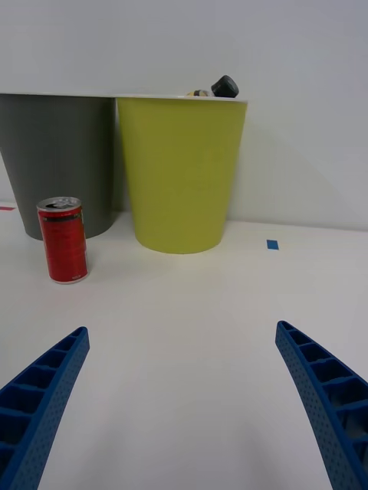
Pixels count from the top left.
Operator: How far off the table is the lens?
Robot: roughly 0.229m
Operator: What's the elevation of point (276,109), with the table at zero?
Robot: roughly 0.217m
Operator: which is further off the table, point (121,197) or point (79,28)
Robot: point (79,28)
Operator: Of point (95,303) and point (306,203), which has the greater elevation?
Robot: point (306,203)
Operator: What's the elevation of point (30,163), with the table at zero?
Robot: roughly 0.135m
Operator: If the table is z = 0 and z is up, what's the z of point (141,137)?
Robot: roughly 0.179m
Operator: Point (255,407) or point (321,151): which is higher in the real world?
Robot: point (321,151)
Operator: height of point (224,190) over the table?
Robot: roughly 0.101m
